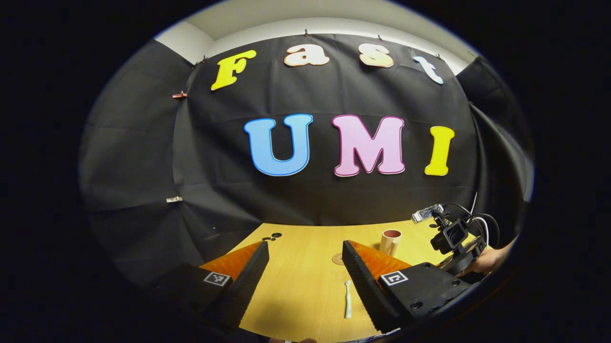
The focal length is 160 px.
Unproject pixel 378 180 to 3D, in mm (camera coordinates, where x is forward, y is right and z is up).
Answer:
(688, 361, -31)

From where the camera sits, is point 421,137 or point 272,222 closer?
point 421,137

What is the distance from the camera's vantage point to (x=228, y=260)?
9.5cm

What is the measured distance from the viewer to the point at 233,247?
2.449ft

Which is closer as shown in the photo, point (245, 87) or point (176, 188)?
point (176, 188)

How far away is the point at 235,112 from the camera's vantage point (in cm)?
68.9

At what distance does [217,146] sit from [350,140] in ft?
2.239

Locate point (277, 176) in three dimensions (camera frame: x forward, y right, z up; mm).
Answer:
(729, -136, -7)

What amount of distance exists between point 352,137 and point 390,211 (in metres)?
0.484

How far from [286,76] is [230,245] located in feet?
3.706

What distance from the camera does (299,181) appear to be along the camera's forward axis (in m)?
0.732

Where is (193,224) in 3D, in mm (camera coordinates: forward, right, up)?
(616, -600, -304)

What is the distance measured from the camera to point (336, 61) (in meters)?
0.612

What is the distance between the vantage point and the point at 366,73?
599mm

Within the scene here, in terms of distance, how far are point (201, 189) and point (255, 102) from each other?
0.601 m

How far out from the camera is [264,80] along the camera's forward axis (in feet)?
2.166

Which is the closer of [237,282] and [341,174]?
[237,282]

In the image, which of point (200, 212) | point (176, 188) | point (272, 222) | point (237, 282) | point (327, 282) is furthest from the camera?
point (272, 222)

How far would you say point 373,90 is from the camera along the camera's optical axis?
611 mm

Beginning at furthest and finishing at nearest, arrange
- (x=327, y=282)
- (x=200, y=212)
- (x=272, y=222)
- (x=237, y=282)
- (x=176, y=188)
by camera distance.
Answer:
(x=272, y=222) → (x=200, y=212) → (x=176, y=188) → (x=327, y=282) → (x=237, y=282)

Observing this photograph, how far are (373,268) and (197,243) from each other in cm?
89.2

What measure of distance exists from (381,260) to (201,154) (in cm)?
90.9

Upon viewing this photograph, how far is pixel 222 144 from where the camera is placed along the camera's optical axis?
71.3 cm
